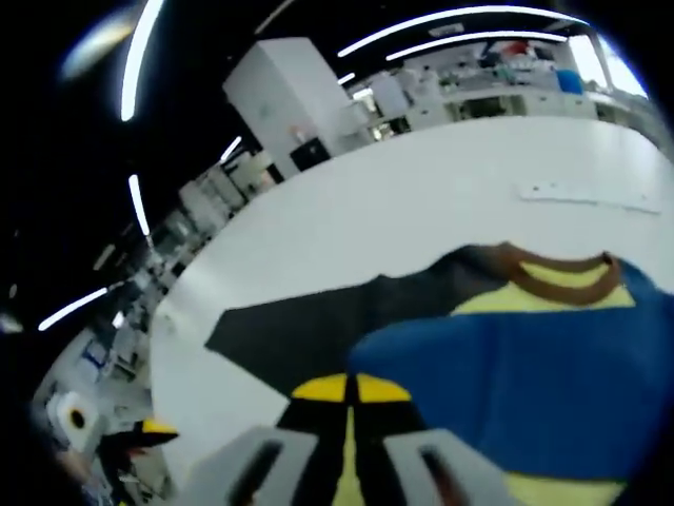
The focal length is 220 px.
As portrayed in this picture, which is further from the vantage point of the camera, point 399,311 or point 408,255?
point 408,255

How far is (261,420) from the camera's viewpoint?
0.571 ft

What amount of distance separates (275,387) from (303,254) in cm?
23.4

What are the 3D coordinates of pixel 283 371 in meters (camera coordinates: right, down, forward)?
(-0.067, 0.104, 0.209)

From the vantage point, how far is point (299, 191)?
2.635 ft

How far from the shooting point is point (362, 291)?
0.239 meters

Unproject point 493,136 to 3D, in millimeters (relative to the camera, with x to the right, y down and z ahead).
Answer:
(375, -351, 394)

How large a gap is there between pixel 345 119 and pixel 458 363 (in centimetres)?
259.5

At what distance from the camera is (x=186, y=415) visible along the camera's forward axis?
0.218m

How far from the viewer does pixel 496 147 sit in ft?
1.136

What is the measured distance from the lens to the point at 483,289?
0.507 ft

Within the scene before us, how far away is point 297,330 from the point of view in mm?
245

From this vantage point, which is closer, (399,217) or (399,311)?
(399,311)

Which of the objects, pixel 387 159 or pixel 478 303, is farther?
pixel 387 159

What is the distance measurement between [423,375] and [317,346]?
0.123 metres

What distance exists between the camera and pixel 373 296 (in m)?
0.223

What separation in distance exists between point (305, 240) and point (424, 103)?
2091 millimetres
